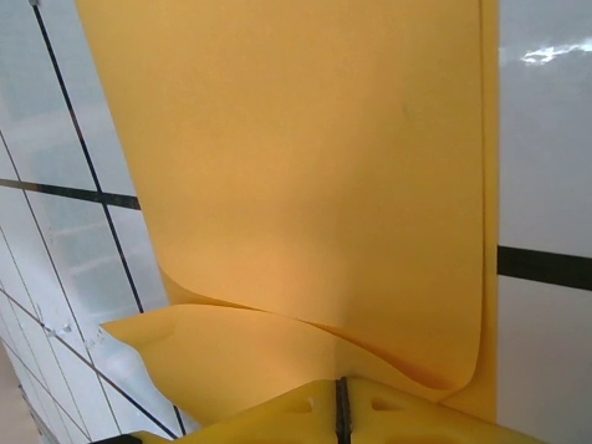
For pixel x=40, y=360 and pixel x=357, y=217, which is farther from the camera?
Pixel x=40, y=360.
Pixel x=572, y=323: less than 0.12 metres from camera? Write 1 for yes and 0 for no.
1
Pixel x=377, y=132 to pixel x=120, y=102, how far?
Around 0.078 metres.
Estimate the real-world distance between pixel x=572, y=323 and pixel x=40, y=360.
Around 0.442 metres.
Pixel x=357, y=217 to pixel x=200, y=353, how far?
Around 0.073 metres.
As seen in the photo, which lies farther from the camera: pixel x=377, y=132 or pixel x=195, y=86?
Pixel x=195, y=86.
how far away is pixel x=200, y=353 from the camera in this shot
Around 0.129 metres.
